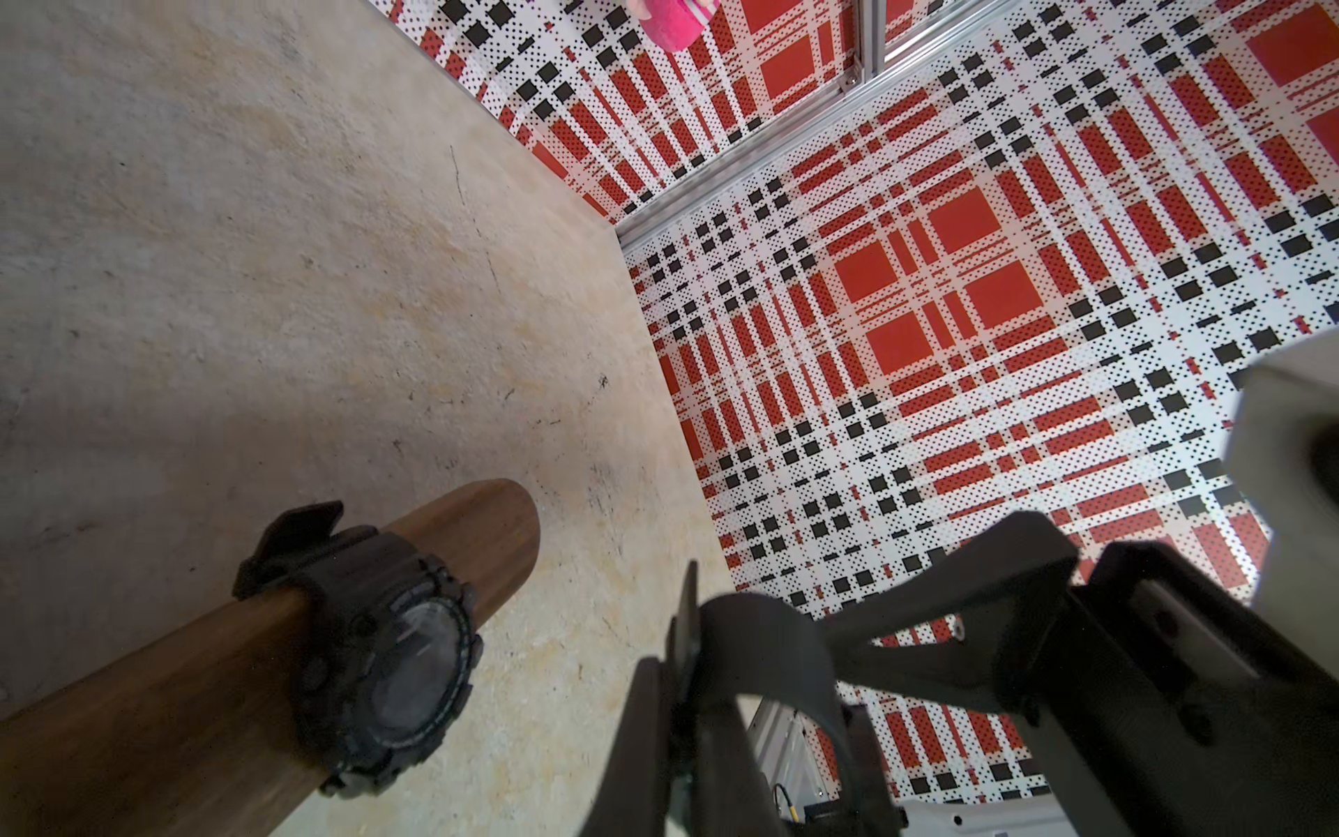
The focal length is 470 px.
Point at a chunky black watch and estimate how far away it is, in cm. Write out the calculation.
Location: (383, 687)
Edge pixels: (314, 505), (426, 757)
Size in pixels = √((426 - 314)² + (757 - 505)²) = 276 px
Actual size ≈ 7.9 cm
Distance from the camera = focal length · actual size / size in pixels = 470 · 7.9 / 276 = 13.5 cm
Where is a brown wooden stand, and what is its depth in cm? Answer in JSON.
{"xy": [160, 748], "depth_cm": 9.4}
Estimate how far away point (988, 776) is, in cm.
61.6
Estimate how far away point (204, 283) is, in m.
0.214
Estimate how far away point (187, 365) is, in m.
0.198
